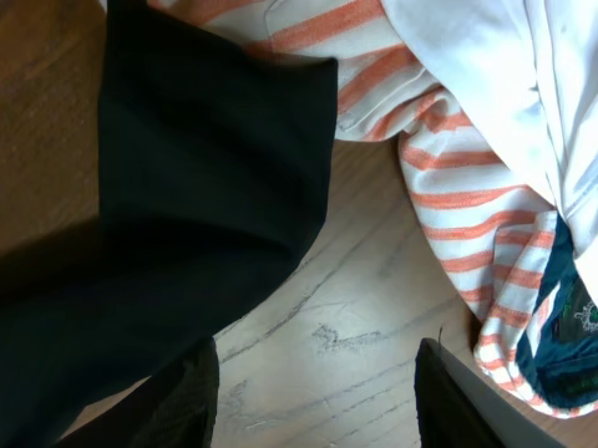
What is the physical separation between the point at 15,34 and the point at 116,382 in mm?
169

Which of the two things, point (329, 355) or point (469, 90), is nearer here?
point (469, 90)

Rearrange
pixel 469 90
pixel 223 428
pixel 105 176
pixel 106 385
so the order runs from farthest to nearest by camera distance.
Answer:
pixel 223 428
pixel 106 385
pixel 105 176
pixel 469 90

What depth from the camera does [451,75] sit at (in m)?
0.162

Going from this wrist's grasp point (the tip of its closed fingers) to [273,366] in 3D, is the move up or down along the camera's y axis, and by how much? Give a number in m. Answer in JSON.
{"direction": "down", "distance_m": 0.047}

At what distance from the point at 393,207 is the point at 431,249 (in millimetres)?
35

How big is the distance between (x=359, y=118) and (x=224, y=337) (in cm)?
13.6

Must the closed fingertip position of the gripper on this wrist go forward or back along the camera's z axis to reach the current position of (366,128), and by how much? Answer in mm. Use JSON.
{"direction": "forward", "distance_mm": 81}

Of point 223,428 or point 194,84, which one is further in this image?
point 223,428

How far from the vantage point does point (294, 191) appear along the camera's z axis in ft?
0.633

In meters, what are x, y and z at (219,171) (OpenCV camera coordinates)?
(-0.035, -0.024, 0.183)

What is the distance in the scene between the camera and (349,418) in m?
0.252

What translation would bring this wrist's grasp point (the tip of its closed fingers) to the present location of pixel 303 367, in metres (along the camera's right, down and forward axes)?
(-0.001, 0.049, 0.141)

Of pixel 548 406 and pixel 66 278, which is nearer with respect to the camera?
pixel 66 278

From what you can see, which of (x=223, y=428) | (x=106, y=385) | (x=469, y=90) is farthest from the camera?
(x=223, y=428)

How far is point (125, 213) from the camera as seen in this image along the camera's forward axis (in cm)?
19.4

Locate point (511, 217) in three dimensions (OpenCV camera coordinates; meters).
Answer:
(0.114, -0.004, 0.211)

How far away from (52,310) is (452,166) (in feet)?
0.675

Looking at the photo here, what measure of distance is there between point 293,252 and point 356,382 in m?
0.099

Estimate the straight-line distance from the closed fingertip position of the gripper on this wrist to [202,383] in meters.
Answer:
0.027

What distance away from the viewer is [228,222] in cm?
19.4

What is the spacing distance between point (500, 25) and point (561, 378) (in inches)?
8.76

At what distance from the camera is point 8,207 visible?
0.189 m

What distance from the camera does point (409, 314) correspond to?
0.232m

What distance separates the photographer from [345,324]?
0.752 ft

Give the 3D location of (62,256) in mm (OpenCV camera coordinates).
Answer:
(-113, 16, 199)

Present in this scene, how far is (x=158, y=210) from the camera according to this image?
0.632 feet
